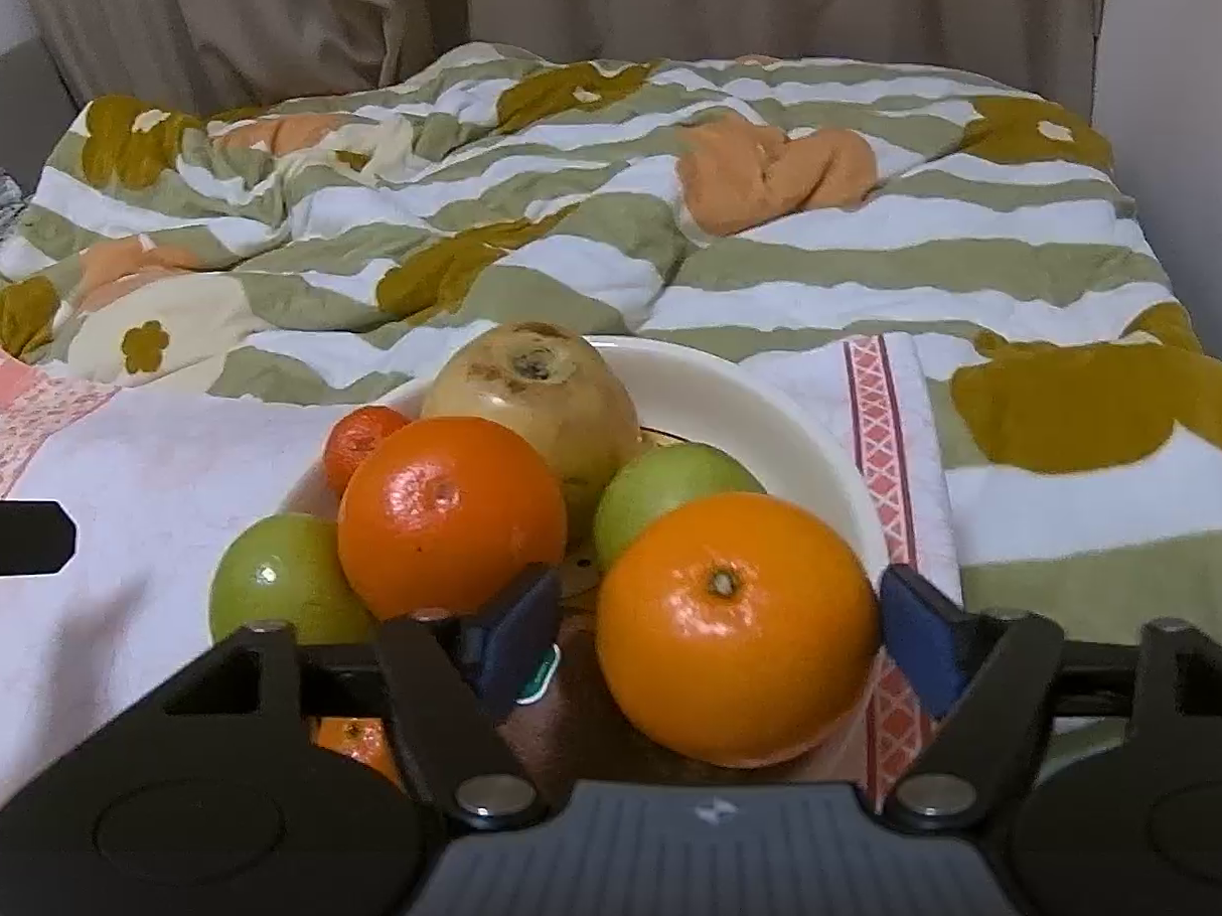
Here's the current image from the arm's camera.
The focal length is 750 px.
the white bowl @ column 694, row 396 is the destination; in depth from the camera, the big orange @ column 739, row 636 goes farther
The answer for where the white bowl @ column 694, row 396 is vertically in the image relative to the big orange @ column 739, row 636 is up.
